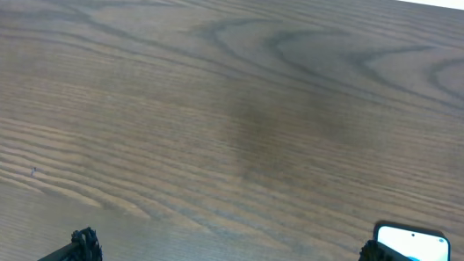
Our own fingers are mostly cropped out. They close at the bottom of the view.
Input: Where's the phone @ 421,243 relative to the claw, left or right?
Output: Right
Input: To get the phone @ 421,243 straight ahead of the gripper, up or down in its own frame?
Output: Down
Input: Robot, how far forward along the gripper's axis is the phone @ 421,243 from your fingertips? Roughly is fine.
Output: 16 centimeters
